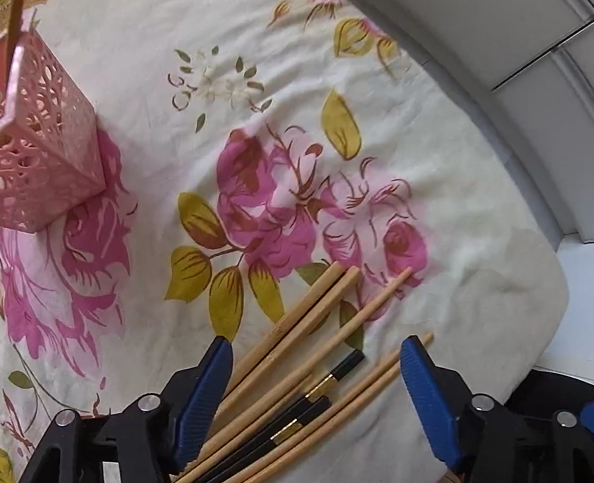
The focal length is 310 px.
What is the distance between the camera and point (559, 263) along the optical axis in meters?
0.20

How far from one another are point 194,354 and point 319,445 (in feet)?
0.31

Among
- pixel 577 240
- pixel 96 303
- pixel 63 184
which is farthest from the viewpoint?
pixel 577 240

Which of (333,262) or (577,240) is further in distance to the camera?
(577,240)

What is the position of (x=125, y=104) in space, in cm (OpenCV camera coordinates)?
(-11.7, -9.4, 17.1)

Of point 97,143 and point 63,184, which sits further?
point 97,143

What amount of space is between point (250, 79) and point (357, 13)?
0.385 feet

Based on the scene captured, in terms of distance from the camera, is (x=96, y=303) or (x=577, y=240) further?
(x=577, y=240)

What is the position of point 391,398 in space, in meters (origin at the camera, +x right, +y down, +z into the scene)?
(0.058, 0.097, 0.169)

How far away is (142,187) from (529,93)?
645mm

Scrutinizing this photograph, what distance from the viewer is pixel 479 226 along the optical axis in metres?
0.19

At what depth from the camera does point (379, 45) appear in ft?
0.66

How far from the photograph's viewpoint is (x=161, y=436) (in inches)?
2.53

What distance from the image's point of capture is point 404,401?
0.17m

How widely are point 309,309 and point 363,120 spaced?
0.12 m

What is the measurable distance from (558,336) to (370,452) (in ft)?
1.74

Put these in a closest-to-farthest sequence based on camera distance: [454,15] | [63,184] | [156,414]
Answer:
[156,414], [63,184], [454,15]

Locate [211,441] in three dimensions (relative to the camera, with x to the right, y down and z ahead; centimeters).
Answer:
(-5.2, 11.5, 14.9)

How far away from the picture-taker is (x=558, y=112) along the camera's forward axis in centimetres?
39.0

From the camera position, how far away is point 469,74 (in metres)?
0.53

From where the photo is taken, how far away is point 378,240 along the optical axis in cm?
18.1

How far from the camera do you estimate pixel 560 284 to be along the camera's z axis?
200mm

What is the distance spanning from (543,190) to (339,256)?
70.8 centimetres
